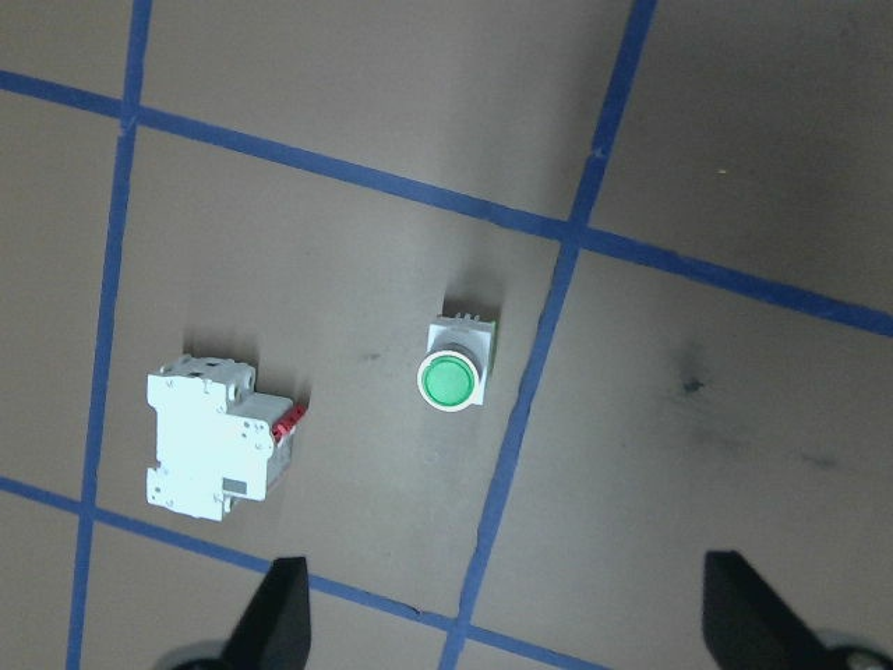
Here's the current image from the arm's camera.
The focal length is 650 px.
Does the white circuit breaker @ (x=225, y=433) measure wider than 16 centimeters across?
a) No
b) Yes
a)
